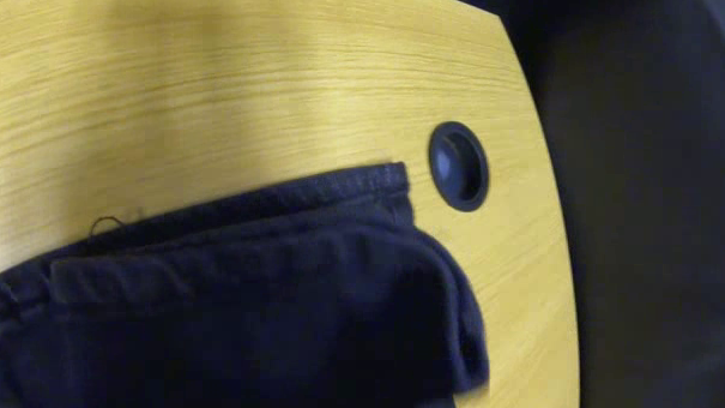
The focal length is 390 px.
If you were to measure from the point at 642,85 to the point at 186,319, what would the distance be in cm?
31.7

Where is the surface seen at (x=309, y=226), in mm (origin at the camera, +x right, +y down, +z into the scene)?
(-19, 8, 134)

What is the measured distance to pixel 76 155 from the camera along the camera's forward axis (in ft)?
0.32

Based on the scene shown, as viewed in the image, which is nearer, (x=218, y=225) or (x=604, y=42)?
(x=218, y=225)

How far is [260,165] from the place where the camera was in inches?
5.47

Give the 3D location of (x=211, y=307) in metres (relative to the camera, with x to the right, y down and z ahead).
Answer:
(-0.047, 0.034, 0.107)

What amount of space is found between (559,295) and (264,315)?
0.26m

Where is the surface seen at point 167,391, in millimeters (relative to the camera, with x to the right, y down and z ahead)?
(-62, 60, 92)

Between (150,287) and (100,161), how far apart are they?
4.9 cm

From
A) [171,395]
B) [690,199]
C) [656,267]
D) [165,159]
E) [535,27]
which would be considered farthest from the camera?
[535,27]

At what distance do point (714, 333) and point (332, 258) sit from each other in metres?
0.31

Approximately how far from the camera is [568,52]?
264 millimetres

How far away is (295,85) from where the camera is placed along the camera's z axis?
15.4 centimetres

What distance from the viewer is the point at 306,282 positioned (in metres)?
0.13

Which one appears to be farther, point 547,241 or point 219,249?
point 547,241

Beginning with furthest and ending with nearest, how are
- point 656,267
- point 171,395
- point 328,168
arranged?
point 656,267 → point 328,168 → point 171,395

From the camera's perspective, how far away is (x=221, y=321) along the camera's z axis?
4.28 inches

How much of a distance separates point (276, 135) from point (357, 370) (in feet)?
0.36

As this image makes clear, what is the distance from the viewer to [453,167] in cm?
21.1

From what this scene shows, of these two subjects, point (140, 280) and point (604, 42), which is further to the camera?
point (604, 42)

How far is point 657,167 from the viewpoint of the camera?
8.81 inches

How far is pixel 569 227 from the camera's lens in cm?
29.8

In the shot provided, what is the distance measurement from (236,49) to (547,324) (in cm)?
29.3
